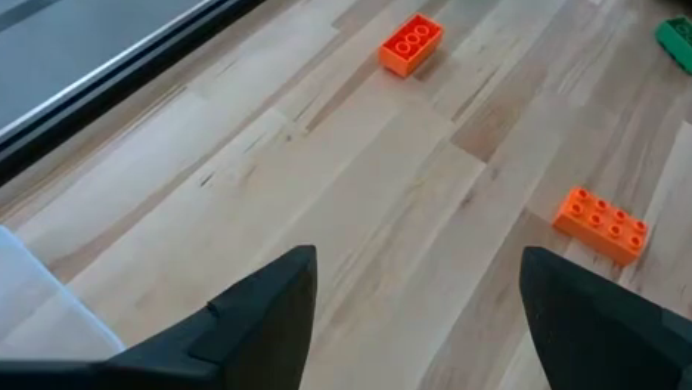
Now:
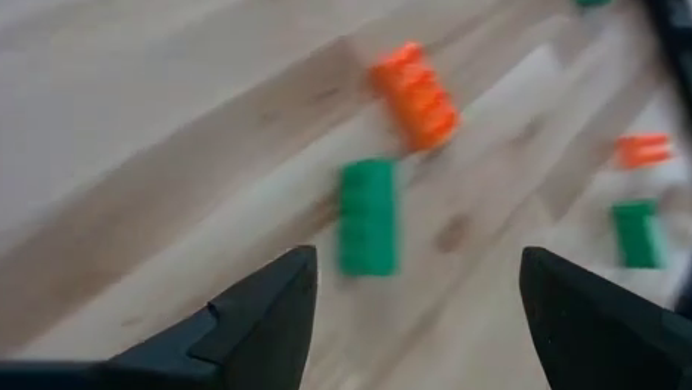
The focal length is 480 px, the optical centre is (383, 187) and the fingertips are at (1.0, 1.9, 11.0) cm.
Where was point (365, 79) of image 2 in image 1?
[554, 230]
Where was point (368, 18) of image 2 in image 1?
[532, 187]
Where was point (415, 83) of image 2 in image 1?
[593, 214]
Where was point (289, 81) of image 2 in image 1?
[503, 260]
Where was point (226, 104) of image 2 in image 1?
[470, 298]
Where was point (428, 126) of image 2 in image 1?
[624, 241]
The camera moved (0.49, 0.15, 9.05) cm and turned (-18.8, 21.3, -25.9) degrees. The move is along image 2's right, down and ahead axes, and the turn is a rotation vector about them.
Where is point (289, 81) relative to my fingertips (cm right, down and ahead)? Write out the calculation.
Match in image 1: (503, 260)
Lens distortion: small
Corrected for the turn = (503, 260) rotated by (18.8, -21.3, 25.9) degrees = (319, 109)
Parallax in x = 319 - 289 = 30 px
Pixels from centre = 319 - 383 = -64 px
Depth = (focal length * move right - pixels from centre * move ahead) / parallax = (480 * 0.49 - (-64) * 9.05) / 30 = (235.2 - (-579.2)) / 30 = 814.4 / 30 = 27.1 cm
Right of the camera = (x - centre x) * depth / focal length = (289 - 383) * 27.1 / 480 = -5.3 cm
Down from the camera = (y - centre y) * depth / focal length = (81 - 187) * 27.1 / 480 = -6.0 cm
Offset = (right, down, depth) - fingertips = (-5.3, -6.0, 27.1) - (1.0, 1.9, 11.0) = (-6.3, -7.9, 16.1) cm
Between the fingers? no
